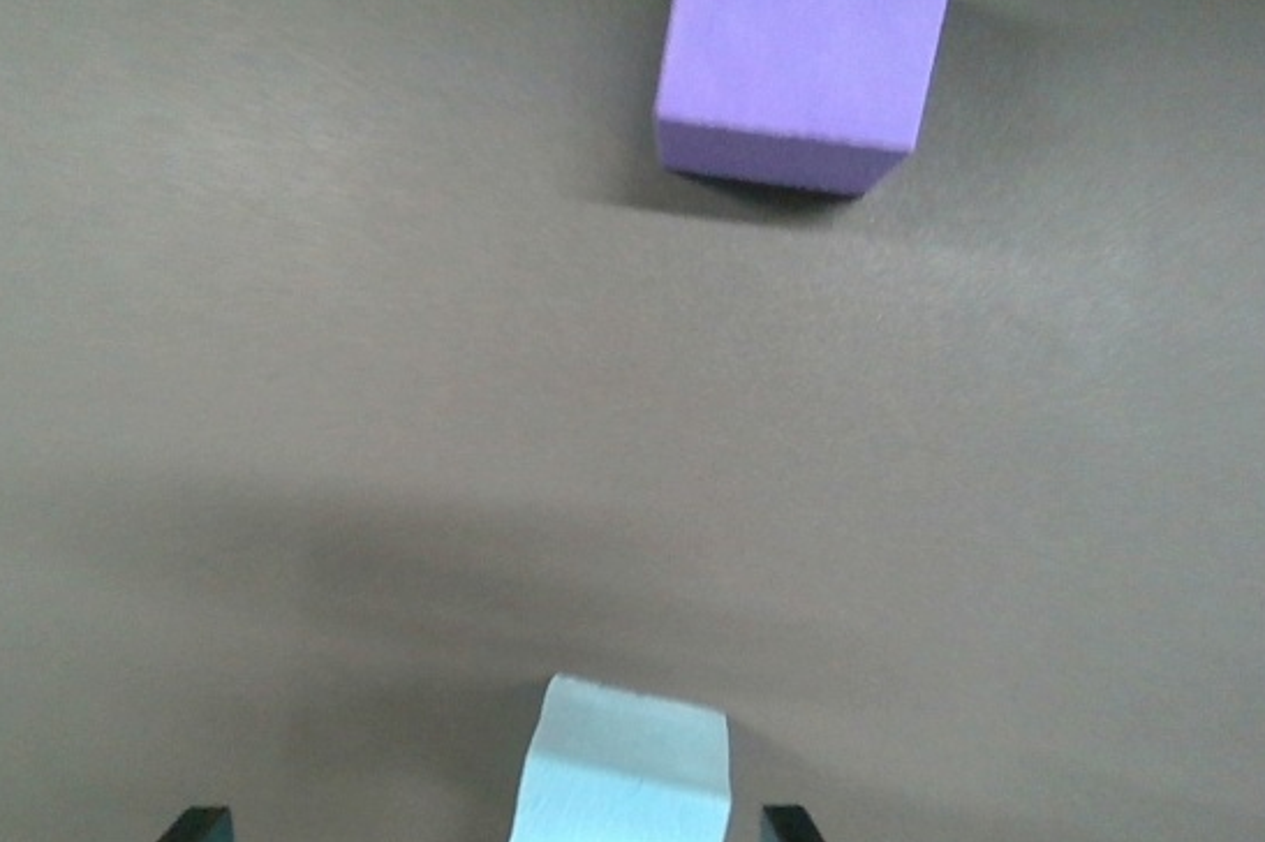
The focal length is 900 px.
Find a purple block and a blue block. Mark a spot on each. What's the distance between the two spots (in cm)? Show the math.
Purple block: pixel (803, 70), depth: about 21.2 cm
Blue block: pixel (613, 831), depth: about 23.4 cm
Gap in the image plane: about 19.4 cm
Depth gap = 23.4 - 21.2 = 2.2 cm
Straight-line distance = sqrt(gap in the image plane^2 + depth gap^2) = sqrt(19.4^2 + 2.2^2) = 19.5 cm
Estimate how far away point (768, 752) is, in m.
0.29
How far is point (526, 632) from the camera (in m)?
0.30
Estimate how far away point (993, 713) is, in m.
0.28
